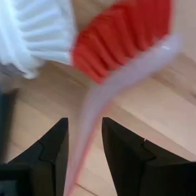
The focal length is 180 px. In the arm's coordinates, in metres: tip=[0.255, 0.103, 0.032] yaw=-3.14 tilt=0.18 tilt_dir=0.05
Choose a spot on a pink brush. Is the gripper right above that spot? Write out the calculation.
Pink brush: pixel (113, 81)
Where the gripper would land: (94, 105)
Error right in the image ≈ 0.014 m
Error up in the image ≈ 0.020 m
Image right, in the arm's axes = (cos(yaw), sin(yaw)) = (cos(-3.14), sin(-3.14)) = (-1.000, -0.002)
Image up, in the arm's axes = (-sin(yaw), cos(yaw)) = (0.002, -1.000)
Move = error right × image right + error up × image up = 0.014 × (-1.000, -0.002) + 0.020 × (0.002, -1.000) = (-0.014, -0.020) m
Goal = tip + move = (0.255, 0.103) + (-0.014, -0.020) = (0.241, 0.083) m
Length of the move = √((-0.014)² + (-0.020)²) = 0.024 m
Lined up (within 0.02 m)? 0.024 ≥ 0.02, so no
